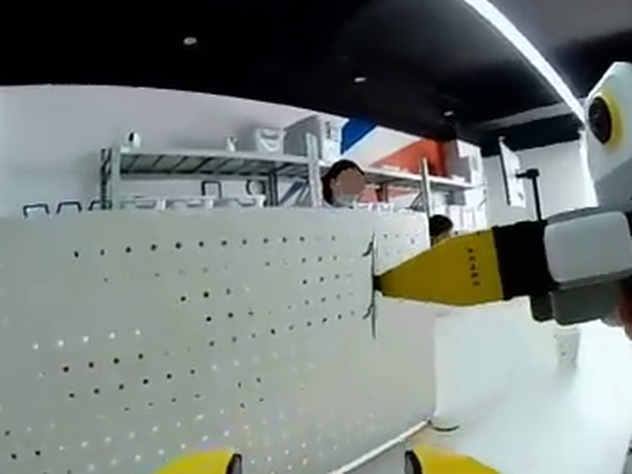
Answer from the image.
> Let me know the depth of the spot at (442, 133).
approx. 4.99 m
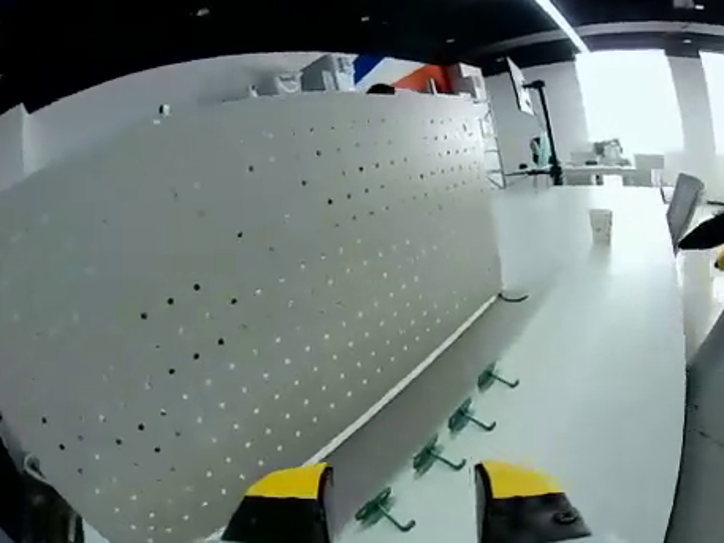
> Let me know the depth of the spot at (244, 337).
approx. 0.28 m
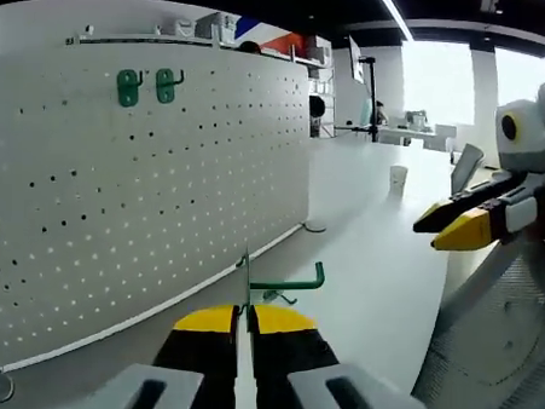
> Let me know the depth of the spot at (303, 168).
approx. 0.57 m
